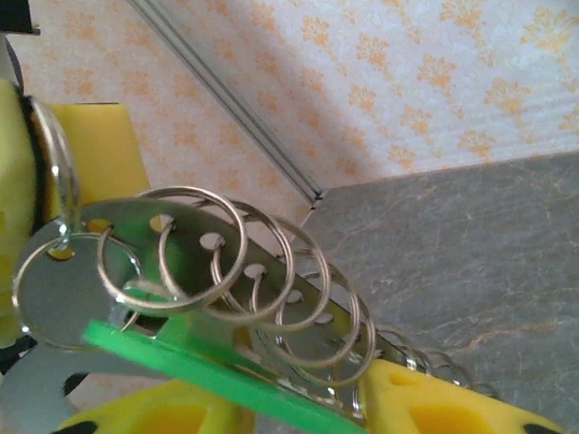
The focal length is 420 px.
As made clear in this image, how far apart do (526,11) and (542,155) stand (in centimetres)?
19.4

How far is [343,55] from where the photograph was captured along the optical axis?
618mm

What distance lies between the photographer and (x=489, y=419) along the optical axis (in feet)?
0.21

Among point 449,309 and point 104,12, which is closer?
point 449,309

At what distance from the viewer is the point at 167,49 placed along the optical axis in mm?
799

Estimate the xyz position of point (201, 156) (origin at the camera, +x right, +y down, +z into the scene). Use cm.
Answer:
(-17.1, -11.9, 83.3)

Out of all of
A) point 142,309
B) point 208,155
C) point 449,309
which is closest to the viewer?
point 142,309

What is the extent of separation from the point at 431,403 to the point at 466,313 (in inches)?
16.58

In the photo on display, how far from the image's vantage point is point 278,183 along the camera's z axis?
36.23 inches

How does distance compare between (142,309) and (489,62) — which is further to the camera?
(489,62)

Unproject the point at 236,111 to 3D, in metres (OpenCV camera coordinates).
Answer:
(-0.106, -0.213, 0.851)

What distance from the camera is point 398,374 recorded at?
3.18 inches

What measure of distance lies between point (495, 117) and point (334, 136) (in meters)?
0.30

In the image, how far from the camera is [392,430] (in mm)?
62

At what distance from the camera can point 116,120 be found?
9.5 centimetres

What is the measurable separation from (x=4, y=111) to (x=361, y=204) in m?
0.72

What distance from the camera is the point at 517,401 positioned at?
1.148 feet
